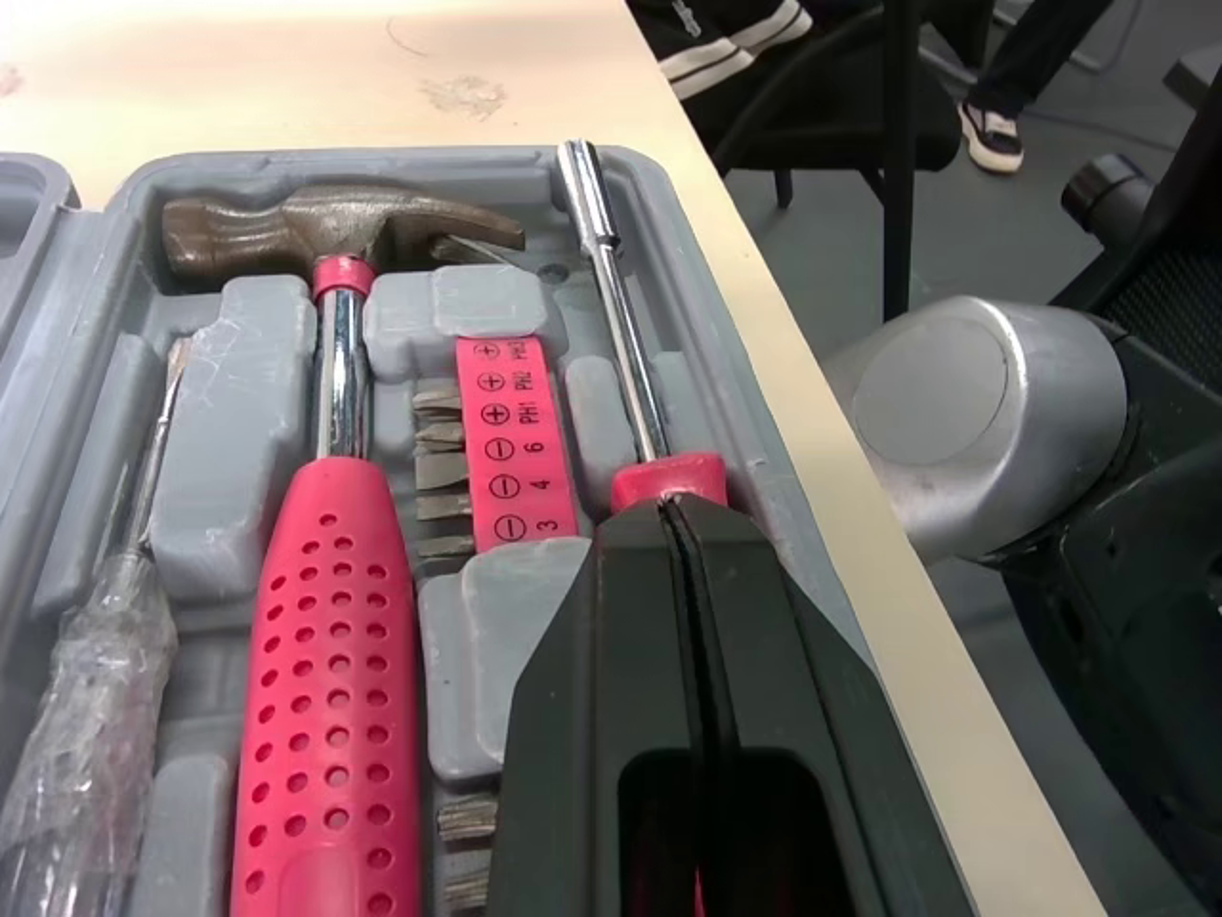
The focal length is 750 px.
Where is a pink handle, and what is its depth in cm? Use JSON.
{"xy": [329, 791], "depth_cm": 8.7}
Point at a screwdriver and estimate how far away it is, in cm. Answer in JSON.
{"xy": [79, 793], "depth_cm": 8.9}
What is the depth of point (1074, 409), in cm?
23.4
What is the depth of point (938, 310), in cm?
26.5
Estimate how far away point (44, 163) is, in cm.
15.7
